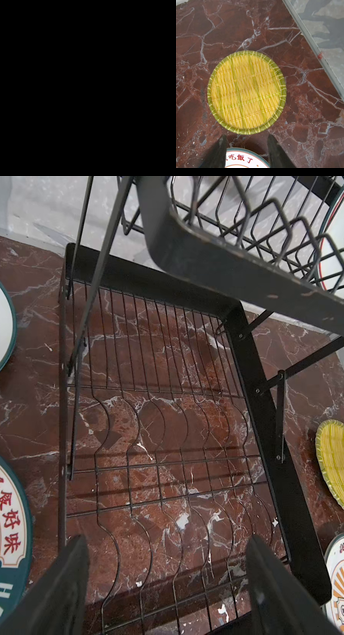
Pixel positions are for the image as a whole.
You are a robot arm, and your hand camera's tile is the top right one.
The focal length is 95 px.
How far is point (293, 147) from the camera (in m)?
0.206
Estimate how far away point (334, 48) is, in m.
0.246
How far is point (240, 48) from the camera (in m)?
0.265
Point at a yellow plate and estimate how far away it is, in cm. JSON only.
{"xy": [246, 91], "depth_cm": 23.2}
